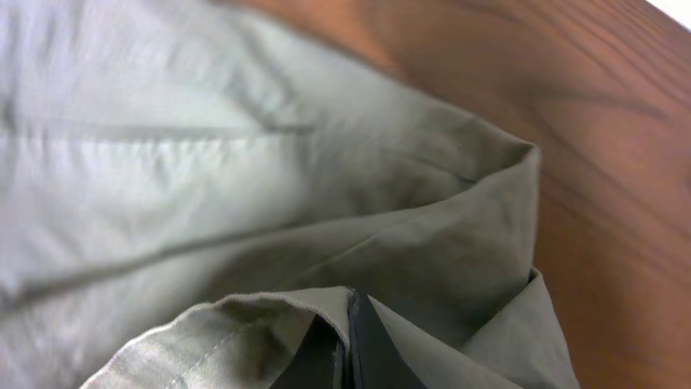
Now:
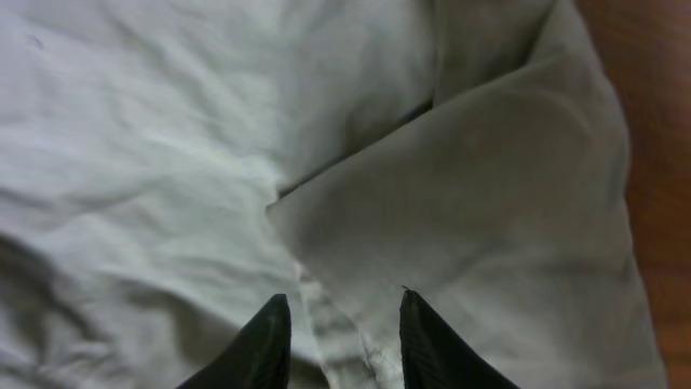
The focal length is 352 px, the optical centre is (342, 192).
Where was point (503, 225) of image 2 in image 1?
out of view
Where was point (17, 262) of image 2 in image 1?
out of view
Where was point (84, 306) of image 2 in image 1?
out of view
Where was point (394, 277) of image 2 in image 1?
out of view
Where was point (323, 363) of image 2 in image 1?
out of view
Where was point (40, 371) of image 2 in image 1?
out of view
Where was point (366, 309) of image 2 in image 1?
out of view
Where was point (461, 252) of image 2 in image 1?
out of view
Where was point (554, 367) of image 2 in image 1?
out of view
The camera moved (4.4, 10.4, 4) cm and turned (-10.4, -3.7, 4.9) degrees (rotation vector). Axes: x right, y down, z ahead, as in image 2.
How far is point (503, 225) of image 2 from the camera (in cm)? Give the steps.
Same point in image 1: out of view, so can't triangulate
Depth ≈ 14.6 cm
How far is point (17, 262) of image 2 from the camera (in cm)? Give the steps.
Same point in image 1: out of view, so can't triangulate
Depth ≈ 14.0 cm
